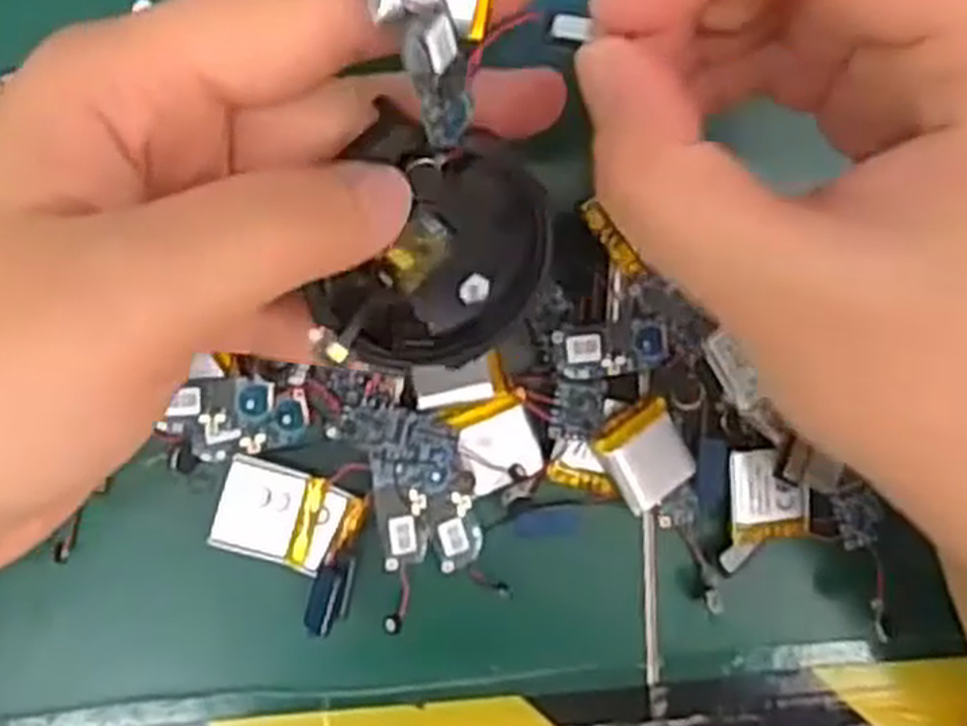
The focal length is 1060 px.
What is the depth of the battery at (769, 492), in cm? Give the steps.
Opposite edges: (765, 449), (765, 541)
Actual span: about 2.3 cm
Span in pixels = 541 - 449 = 92 px
Distance from the camera = focal length * actual span / span in pixels = 1060 * 2.3 / 92 = 26.5 cm
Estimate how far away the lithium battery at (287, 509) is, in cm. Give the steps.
Opposite edges: (221, 484), (360, 526)
Actual span: about 3.4 cm
Span in pixels = sqrt((360 - 221)^2 + (526 - 484)^2) = 145 px
Distance from the camera = focal length * actual span / span in pixels = 1060 * 3.4 / 145 = 24.9 cm
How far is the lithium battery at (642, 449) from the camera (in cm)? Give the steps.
Opposite edges: (618, 415), (668, 500)
Actual span: about 2.4 cm
Span in pixels = sqrt((668 - 618)^2 + (500 - 415)^2) = 99 px
Distance from the camera = focal length * actual span / span in pixels = 1060 * 2.4 / 99 = 25.7 cm
